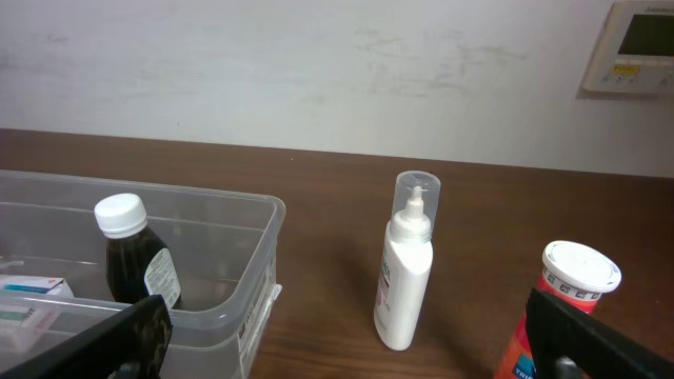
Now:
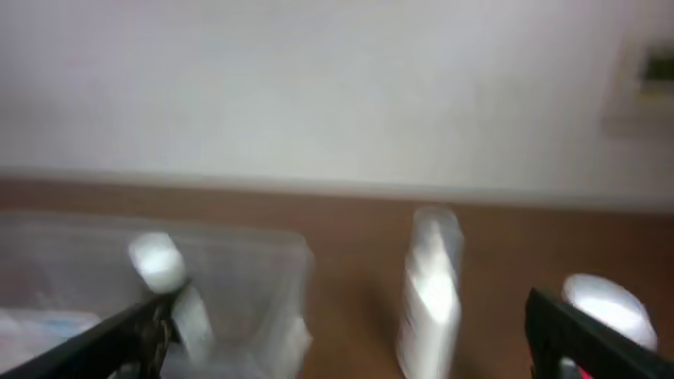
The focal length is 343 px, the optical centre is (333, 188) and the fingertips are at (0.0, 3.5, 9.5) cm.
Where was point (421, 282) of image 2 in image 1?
[398, 240]
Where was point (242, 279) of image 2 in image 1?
[215, 238]
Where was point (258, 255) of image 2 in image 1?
[231, 213]
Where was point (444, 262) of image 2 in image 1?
[424, 221]
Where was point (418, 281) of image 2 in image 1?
[395, 239]
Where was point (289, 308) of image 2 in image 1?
[263, 269]
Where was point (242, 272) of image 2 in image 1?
[215, 230]
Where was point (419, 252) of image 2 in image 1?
[399, 213]
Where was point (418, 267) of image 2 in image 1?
[396, 227]
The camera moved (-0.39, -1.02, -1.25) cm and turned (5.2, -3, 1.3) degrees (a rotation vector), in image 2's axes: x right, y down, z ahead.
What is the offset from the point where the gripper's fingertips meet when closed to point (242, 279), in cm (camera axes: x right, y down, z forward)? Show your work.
Same point in image 1: (215, 238)
Lens distortion: small
With the camera's turn undone = (215, 238) rotated by (-5.2, 3, -1.3) degrees = (234, 272)
Shift in x = 234 - 242 = -8 px, too small to triangulate
Depth ≈ 32.1 cm
Right of the camera = (x - centre x) · depth / focal length = (242 - 333) · 32.1 / 343 = -8.5 cm
Down from the camera = (y - centre y) · depth / focal length = (279 - 188) · 32.1 / 343 = 8.5 cm
Offset = (right, down, depth) - fingertips = (-8.5, 8.5, 32.1) - (0.0, 3.5, 9.5) = (-8.5, 5.0, 22.6) cm
Would the fingertips close on that exact spot? no
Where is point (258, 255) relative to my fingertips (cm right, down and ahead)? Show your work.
Same point in image 1: (231, 213)
Lens distortion: small
With the camera's turn undone = (231, 213) rotated by (-5.2, 3, -1.3) degrees = (250, 246)
Shift in y = 246 - 255 = -9 px, too small to triangulate
Depth ≈ 30.7 cm
Right of the camera = (x - centre x) · depth / focal length = (258 - 333) · 30.7 / 343 = -6.7 cm
Down from the camera = (y - centre y) · depth / focal length = (255 - 188) · 30.7 / 343 = 6.0 cm
Offset = (right, down, depth) - fingertips = (-6.7, 6.0, 30.7) - (0.0, 3.5, 9.5) = (-6.7, 2.5, 21.2) cm
Would the fingertips close on that exact spot? no
